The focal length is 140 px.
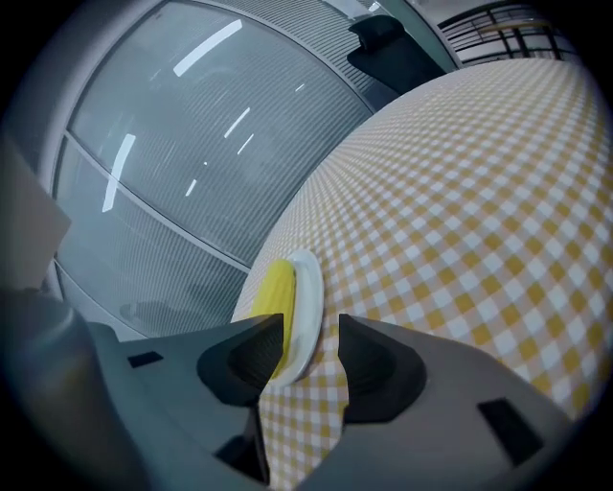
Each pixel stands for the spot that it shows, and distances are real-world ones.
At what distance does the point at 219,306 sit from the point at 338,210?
0.885 metres

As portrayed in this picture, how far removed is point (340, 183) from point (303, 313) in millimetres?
246

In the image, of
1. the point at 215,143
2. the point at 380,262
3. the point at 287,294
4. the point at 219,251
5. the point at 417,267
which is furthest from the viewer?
the point at 219,251

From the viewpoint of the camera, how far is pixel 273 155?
0.550 m

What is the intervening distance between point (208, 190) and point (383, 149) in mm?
646

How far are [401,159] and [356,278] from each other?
17.2 cm

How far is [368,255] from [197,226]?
28.19 inches

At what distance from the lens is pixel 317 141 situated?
56.9 cm

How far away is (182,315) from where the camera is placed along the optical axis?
0.700 metres

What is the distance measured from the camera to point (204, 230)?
586 mm

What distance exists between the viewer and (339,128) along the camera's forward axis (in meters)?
0.566

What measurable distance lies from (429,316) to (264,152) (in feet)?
2.246

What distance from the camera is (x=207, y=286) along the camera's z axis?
0.686 m

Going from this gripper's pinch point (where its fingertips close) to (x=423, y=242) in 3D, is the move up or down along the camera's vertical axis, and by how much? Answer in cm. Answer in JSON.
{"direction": "up", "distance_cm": 5.5}

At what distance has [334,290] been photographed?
0.474ft

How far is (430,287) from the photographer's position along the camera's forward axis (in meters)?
0.077

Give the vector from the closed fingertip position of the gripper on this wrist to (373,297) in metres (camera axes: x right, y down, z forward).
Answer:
(0.060, -0.010, 0.001)

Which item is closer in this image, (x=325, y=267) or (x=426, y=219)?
(x=426, y=219)

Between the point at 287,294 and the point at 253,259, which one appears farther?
the point at 253,259

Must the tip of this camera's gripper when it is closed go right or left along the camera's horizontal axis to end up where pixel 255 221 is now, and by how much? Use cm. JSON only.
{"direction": "left", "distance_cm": 23.0}

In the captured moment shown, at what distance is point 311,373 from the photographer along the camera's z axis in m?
0.105

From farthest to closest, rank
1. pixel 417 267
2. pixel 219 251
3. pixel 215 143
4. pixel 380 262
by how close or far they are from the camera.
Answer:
pixel 219 251
pixel 215 143
pixel 380 262
pixel 417 267

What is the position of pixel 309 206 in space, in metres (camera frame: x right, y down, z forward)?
(0.007, -0.093, 0.347)

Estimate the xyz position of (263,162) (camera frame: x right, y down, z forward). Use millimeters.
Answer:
(-182, -348, 551)

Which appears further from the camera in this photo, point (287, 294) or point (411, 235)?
point (287, 294)

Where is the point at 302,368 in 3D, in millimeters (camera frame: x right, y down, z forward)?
(-4, 113, 108)

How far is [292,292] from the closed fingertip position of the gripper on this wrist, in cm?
7.5
